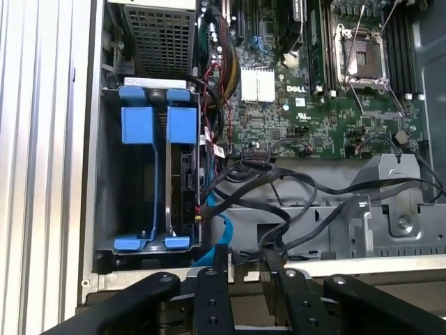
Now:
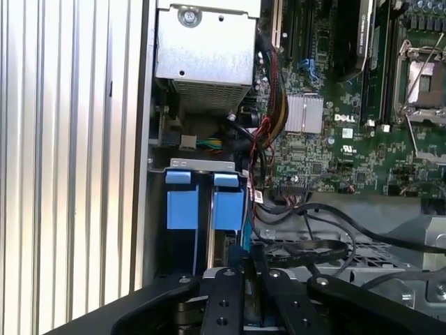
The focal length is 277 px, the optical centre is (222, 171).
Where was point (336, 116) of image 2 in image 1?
[288, 87]
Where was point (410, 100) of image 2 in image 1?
[351, 72]
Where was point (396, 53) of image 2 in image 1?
[332, 34]
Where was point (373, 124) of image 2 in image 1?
[321, 89]
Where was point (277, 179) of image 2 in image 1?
[239, 146]
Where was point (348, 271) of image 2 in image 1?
[313, 210]
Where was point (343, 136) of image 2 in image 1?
[297, 105]
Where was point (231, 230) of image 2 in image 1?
[185, 145]
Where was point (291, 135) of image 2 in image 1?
[248, 105]
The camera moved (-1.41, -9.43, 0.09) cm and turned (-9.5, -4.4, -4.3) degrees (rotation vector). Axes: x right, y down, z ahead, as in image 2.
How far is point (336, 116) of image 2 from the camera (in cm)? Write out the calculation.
Match in image 1: (288, 87)
Lens distortion: small
Corrected for the turn = (288, 87) rotated by (9.5, 4.4, 4.3) degrees = (325, 38)
Shift in y = 38 - 116 = -78 px
Pixels from centre = 38 - 171 = -133 px
Depth = (focal length · move down - pixels from centre · move ahead) / shift = (277 · (-9.43) - (-133) · 0.09) / (-78) = (-2612.11 - (-11.97)) / (-78) = -2600.14 / (-78) = 33.3 cm
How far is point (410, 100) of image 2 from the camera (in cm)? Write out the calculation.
Match in image 1: (351, 72)
Lens distortion: small
Corrected for the turn = (351, 72) rotated by (9.5, 4.4, 4.3) degrees = (399, 23)
Shift in y = 23 - 100 = -77 px
Pixels from centre = 23 - 171 = -148 px
Depth = (focal length · move down - pixels from centre · move ahead) / shift = (277 · (-9.43) - (-148) · 0.09) / (-77) = (-2612.11 - (-13.32)) / (-77) = -2598.79 / (-77) = 33.8 cm
